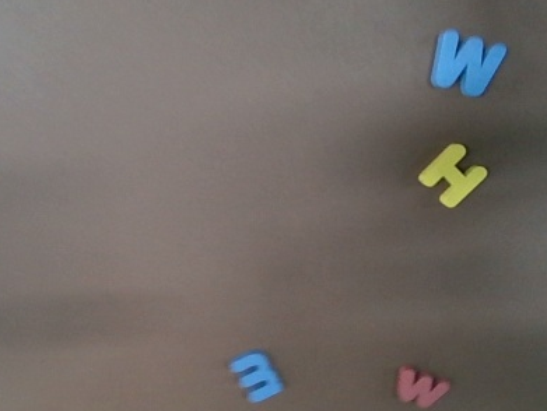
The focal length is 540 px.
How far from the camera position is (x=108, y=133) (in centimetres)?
33.4

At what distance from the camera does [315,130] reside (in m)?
0.35

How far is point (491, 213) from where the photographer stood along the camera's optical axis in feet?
1.22

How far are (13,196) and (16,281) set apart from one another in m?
0.06

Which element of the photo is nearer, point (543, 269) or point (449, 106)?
point (449, 106)

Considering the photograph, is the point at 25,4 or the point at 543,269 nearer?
the point at 25,4

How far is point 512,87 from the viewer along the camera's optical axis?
355 mm

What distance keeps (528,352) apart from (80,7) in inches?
14.84

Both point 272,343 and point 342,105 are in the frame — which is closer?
point 342,105

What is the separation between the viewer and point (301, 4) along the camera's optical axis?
13.00 inches

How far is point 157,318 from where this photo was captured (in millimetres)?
365

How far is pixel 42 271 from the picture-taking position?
34.9cm

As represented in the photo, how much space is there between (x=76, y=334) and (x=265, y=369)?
0.14 metres

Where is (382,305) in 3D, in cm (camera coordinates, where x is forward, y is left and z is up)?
(37.9, -7.4, -6.9)

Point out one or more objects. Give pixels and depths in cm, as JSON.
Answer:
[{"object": "brown table", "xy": [37, 188], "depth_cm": 33.7}]

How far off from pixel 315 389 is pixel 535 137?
22.1 centimetres

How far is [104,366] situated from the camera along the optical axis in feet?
1.21

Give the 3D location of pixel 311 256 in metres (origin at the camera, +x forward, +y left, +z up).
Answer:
(0.366, -0.024, -0.035)
